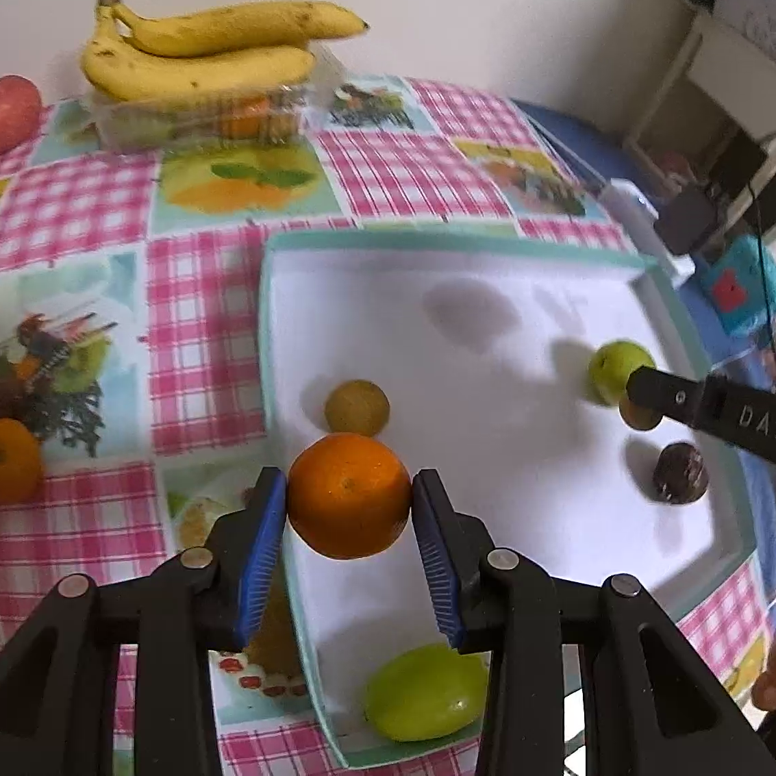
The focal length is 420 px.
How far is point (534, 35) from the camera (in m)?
0.35
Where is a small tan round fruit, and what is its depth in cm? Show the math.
Location: (357, 406)
Edge pixels: (325, 402), (390, 411)
Size in pixels = √((390 - 325)² + (411 - 402)²) = 66 px
True size ≈ 2.7 cm
Distance = focal length × true size / size in pixels = 420 × 2.7 / 66 = 17.2 cm
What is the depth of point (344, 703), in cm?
12.9
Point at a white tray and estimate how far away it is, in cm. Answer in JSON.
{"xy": [475, 335], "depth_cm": 21.9}
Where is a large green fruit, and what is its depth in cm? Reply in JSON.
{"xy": [616, 359], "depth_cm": 19.3}
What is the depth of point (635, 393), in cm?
15.9
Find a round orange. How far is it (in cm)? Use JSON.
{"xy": [350, 492], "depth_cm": 10.9}
